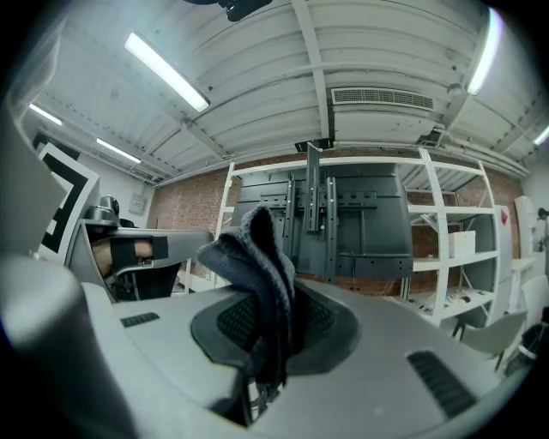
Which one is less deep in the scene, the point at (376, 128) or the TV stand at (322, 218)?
the TV stand at (322, 218)
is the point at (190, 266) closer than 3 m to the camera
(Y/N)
Y
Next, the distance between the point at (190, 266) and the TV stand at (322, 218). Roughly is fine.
2.6 m
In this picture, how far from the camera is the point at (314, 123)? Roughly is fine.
1.6 m
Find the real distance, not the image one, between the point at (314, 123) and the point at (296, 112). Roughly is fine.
0.3 m
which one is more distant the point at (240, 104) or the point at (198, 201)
the point at (198, 201)
